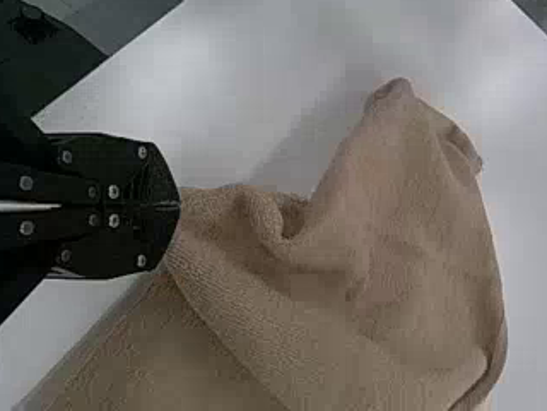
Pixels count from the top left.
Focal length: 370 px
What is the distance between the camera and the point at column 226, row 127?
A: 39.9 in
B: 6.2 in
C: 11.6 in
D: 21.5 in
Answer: C
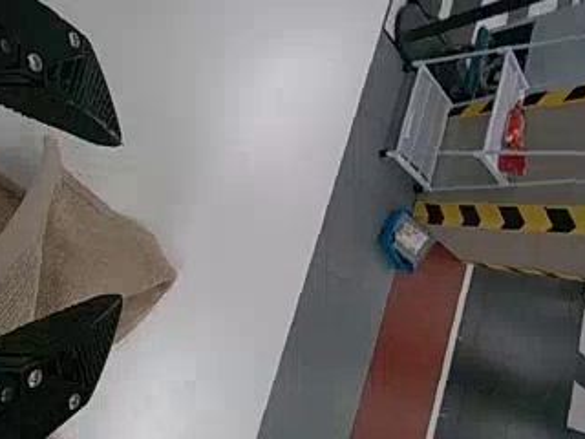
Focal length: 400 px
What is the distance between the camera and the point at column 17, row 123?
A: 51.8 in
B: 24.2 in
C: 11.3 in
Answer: C
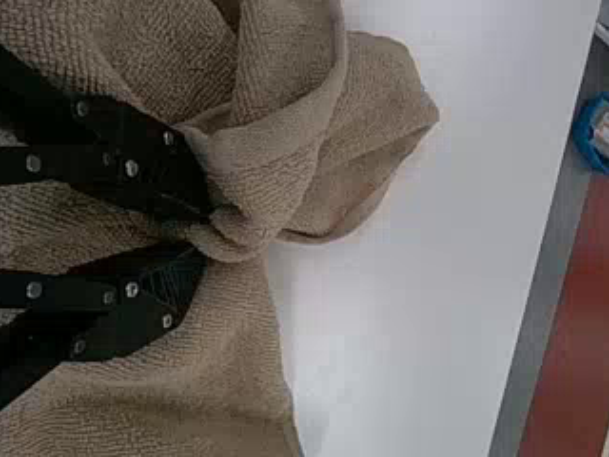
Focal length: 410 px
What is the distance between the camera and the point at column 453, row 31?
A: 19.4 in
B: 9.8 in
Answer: B
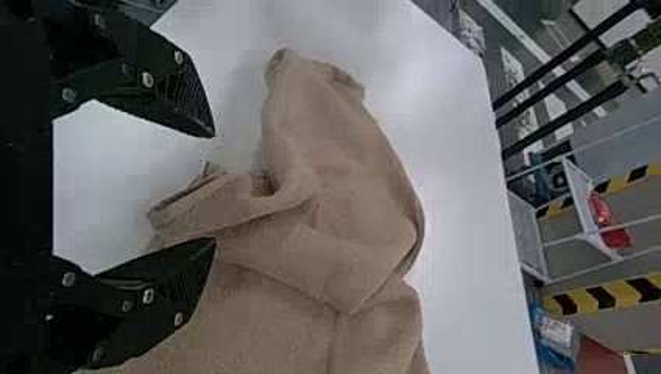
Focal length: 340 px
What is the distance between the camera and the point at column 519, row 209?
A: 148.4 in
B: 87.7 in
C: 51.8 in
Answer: B
